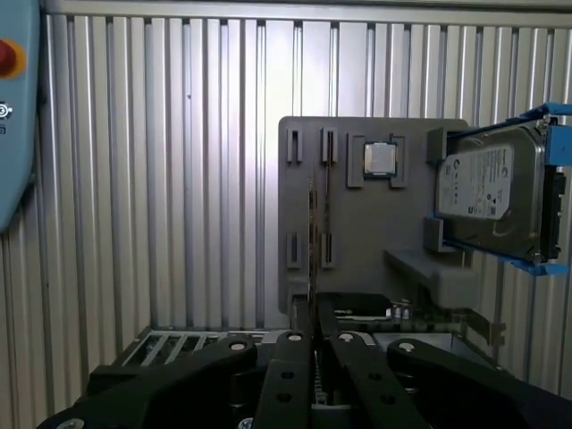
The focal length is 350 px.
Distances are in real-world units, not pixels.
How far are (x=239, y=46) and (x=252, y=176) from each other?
0.451 ft

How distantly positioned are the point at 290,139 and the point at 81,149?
225 mm

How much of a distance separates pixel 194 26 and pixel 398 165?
0.260 metres

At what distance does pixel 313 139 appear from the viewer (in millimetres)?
374

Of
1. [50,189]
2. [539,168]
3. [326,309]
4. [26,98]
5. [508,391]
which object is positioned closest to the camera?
[508,391]

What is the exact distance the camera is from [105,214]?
38.3cm

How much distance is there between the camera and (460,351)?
37.2 cm

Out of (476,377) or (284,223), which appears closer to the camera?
(476,377)

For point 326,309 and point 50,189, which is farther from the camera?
point 50,189

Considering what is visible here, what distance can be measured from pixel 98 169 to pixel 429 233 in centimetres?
36.2

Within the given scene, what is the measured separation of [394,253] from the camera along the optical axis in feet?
1.225

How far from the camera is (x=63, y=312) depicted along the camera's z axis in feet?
1.282

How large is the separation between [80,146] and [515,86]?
0.479 meters

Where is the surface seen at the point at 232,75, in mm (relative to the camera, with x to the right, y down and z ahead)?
(-57, -152, 374)

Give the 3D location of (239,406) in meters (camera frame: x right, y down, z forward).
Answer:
(-0.015, 0.059, 0.111)

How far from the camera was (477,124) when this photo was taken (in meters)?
0.388

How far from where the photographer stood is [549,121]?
0.774 feet

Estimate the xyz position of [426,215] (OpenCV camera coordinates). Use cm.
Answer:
(15.4, -0.3, 38.7)

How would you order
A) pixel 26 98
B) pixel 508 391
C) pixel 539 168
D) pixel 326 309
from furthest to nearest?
pixel 26 98 > pixel 539 168 > pixel 326 309 > pixel 508 391

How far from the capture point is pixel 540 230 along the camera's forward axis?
0.244 m

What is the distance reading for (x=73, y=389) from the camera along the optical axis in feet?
1.306

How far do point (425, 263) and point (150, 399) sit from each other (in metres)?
0.260
